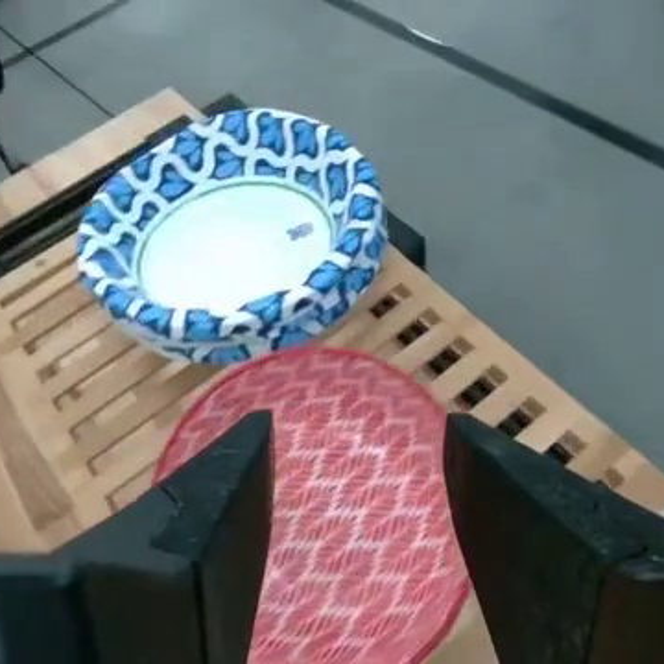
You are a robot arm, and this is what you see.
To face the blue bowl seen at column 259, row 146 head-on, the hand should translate 46 millimeters left and 32 millimeters up.
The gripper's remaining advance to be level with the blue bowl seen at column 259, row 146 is 329 millimeters.
